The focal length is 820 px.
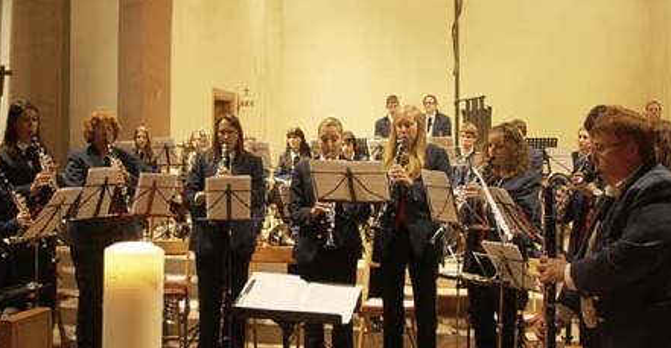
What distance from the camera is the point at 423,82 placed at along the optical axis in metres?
15.7

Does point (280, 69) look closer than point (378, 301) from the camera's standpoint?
No

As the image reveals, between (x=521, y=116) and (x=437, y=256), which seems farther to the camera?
(x=521, y=116)

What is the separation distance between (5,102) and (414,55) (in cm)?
811

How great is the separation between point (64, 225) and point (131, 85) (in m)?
2.18

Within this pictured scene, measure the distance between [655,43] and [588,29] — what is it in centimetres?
119

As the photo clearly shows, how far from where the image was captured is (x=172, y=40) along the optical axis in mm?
10729

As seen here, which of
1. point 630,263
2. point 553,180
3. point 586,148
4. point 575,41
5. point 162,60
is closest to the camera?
point 630,263

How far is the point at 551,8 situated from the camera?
1552cm

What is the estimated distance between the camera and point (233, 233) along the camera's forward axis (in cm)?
570

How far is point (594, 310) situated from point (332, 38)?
13.5 m

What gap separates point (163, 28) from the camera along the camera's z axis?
33.8 ft

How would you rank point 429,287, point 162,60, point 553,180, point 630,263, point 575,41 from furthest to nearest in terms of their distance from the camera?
1. point 575,41
2. point 162,60
3. point 429,287
4. point 553,180
5. point 630,263

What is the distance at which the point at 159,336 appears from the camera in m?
1.80

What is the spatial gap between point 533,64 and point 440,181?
37.3 ft

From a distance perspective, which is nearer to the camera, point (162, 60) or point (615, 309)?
point (615, 309)

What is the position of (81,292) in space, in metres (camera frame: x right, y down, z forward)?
(-1.81, 0.84, 5.77)

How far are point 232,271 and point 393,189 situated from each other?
52.8 inches

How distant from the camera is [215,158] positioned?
19.2 ft

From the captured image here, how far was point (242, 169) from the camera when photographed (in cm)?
582

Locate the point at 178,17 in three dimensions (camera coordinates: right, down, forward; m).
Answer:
(-2.11, -2.11, 10.99)

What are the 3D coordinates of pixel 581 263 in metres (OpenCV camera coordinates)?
(0.83, 0.30, 2.82)

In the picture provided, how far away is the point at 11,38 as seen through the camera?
32.2ft
